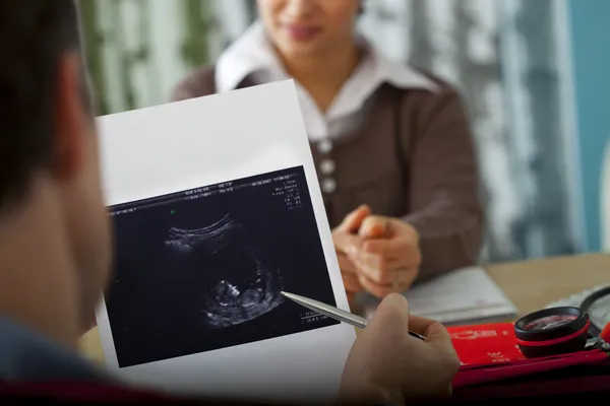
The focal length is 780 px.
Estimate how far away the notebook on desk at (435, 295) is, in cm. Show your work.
Edges: (353, 306), (502, 292)
Physical size ≈ 18.9 cm
Size in the image = √((502 − 353)² + (306 − 292)²) = 150 px
Distance from the camera = focal length × physical size / size in the image = 780 × 18.9 / 150 = 98.3 cm
